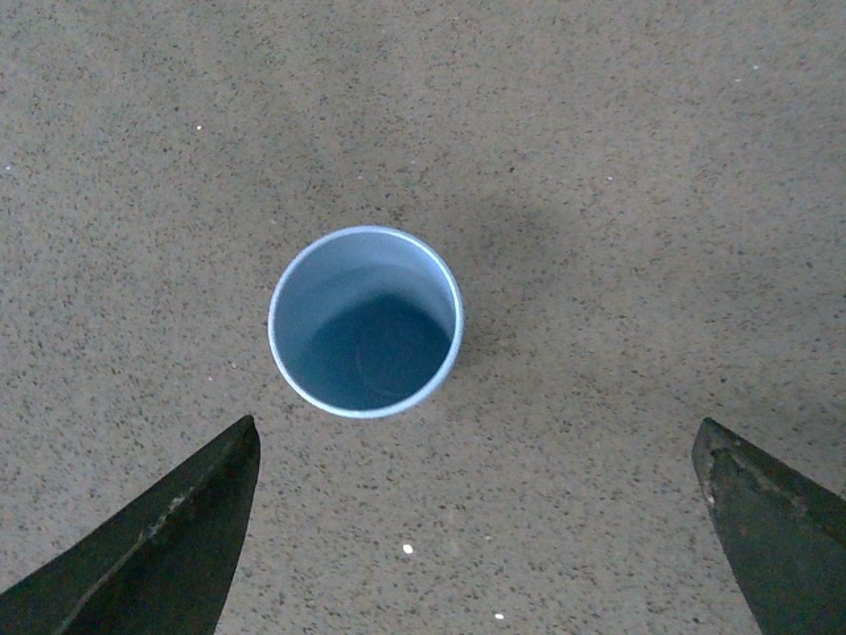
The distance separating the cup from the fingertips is 20.5 cm.
